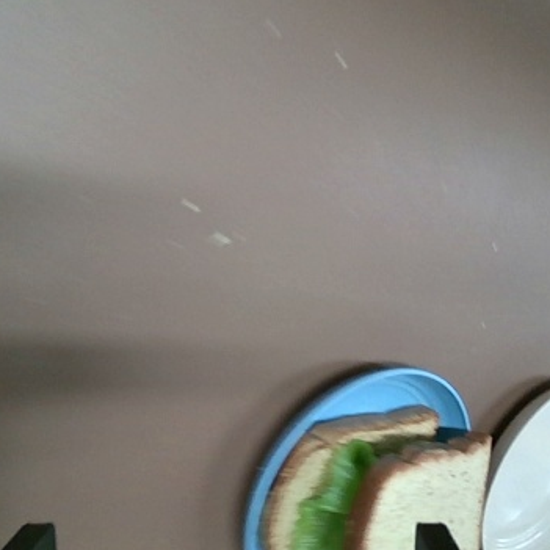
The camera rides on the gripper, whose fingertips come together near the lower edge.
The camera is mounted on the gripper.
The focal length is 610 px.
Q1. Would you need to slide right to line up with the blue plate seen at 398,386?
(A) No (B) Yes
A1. (B) Yes

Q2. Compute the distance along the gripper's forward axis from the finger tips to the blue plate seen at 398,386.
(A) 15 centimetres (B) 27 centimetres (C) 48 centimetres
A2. (B) 27 centimetres

